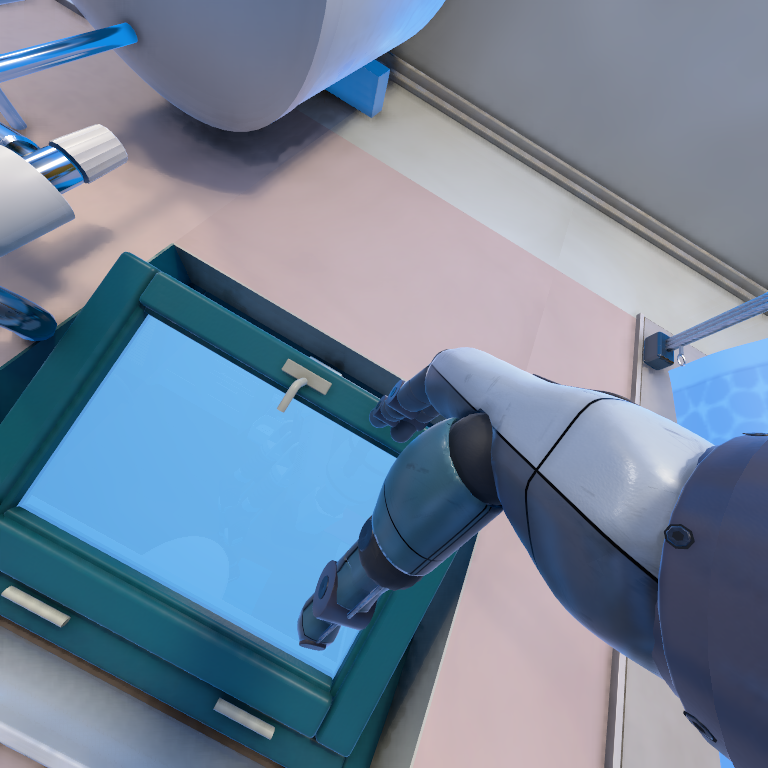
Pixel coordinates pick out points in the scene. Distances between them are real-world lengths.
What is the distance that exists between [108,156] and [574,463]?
1.450ft

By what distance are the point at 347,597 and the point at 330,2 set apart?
0.489 metres

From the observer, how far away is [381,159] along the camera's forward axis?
0.574 meters

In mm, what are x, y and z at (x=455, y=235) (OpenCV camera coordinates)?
(132, -275, 543)

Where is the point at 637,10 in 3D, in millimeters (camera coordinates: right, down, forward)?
(436, -642, 505)

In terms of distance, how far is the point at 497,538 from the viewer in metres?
0.349

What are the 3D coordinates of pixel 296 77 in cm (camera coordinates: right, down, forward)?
(-10.0, -35.0, 33.6)

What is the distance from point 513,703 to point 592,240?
813 millimetres

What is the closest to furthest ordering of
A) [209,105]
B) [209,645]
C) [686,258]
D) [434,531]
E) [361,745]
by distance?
1. [434,531]
2. [209,645]
3. [361,745]
4. [209,105]
5. [686,258]

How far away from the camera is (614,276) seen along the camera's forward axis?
0.628 meters

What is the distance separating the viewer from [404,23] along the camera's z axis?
0.462 m

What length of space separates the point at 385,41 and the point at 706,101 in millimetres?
603

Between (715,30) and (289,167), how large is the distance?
0.744 meters

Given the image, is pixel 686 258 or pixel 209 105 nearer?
pixel 209 105

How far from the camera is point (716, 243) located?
0.694 m

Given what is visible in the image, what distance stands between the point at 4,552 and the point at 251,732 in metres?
0.290

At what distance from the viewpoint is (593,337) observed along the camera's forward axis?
0.534m

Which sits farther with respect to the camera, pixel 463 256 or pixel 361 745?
pixel 463 256

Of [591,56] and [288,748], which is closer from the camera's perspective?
[288,748]

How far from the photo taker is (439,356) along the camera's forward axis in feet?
0.504

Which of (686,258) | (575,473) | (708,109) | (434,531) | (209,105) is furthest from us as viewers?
(686,258)

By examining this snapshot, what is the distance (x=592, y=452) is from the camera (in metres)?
0.066

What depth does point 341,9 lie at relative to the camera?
0.304m
